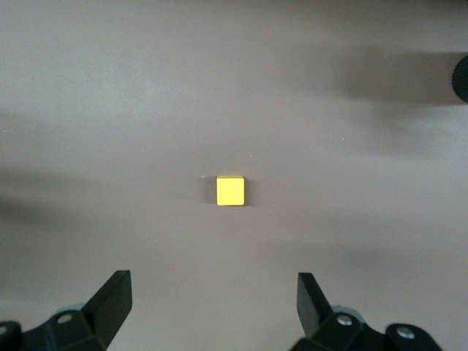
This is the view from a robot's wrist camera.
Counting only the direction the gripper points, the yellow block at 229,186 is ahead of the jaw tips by 35cm.
